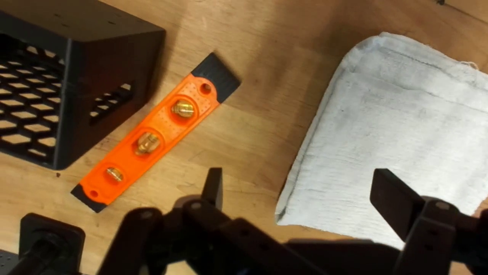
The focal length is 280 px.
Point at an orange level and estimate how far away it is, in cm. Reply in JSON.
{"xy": [204, 89], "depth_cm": 26.7}
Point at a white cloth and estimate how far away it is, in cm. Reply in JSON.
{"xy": [400, 121], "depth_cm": 27.2}
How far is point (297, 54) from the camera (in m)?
0.260
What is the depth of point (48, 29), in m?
0.129
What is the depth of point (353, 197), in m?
0.310
